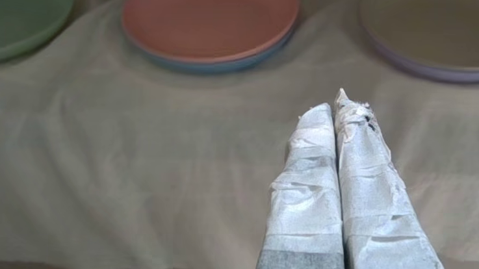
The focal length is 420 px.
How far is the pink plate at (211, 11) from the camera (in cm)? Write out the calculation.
Actual size ≈ 19.2 cm
Edge pixels: (123, 11), (297, 11)
Apparent size = 297 - 123 = 174 px
Distance from the camera = focal length × actual size / apparent size = 420 × 19.2 / 174 = 46.3 cm
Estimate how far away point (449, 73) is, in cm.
40.1
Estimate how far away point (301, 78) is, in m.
0.431
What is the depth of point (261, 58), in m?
0.434
